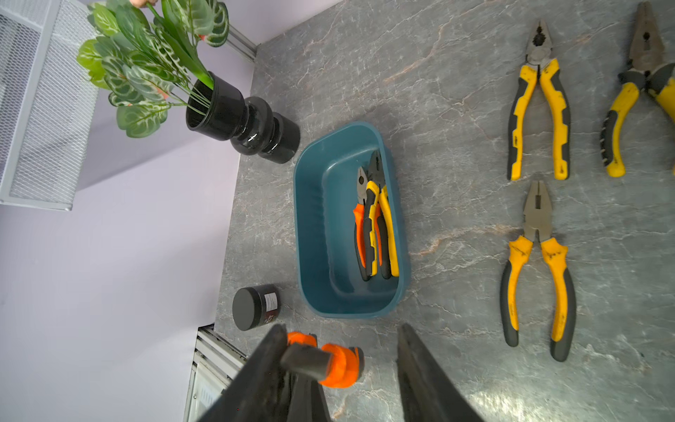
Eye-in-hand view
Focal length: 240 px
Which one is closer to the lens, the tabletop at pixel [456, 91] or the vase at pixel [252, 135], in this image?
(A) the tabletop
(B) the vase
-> A
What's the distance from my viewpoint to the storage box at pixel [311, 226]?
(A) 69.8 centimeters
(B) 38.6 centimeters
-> B
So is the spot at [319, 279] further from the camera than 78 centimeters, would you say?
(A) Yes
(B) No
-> B
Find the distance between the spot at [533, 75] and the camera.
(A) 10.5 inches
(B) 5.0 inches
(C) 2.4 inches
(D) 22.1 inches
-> A
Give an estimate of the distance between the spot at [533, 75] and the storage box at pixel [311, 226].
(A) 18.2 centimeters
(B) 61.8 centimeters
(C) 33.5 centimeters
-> C
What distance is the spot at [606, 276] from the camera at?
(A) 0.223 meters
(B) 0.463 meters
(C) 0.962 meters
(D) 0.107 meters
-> A
